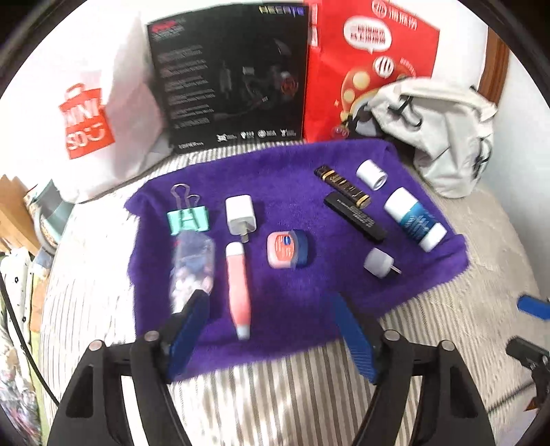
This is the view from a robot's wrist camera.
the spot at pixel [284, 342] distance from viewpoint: 15.6 centimetres
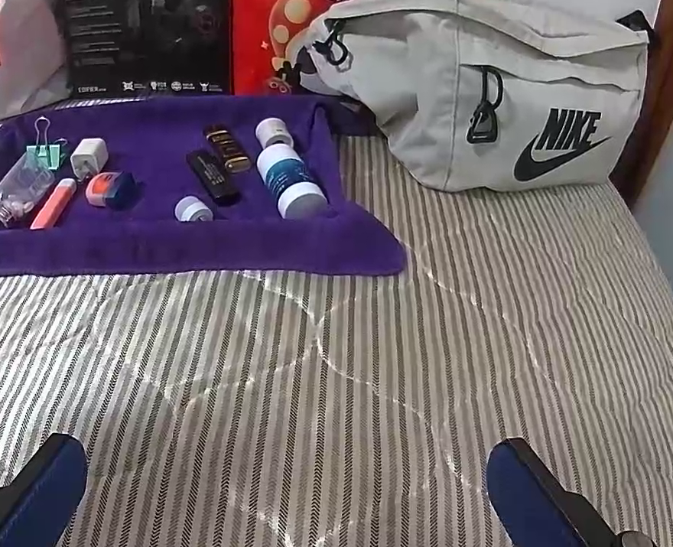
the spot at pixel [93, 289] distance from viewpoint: 30.6 centimetres
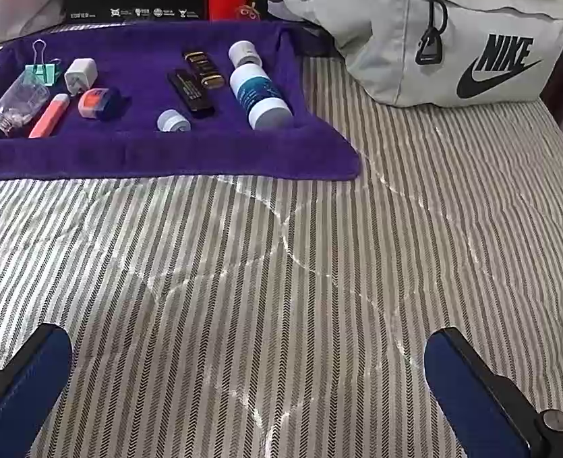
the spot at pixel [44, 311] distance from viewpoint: 24.2 centimetres
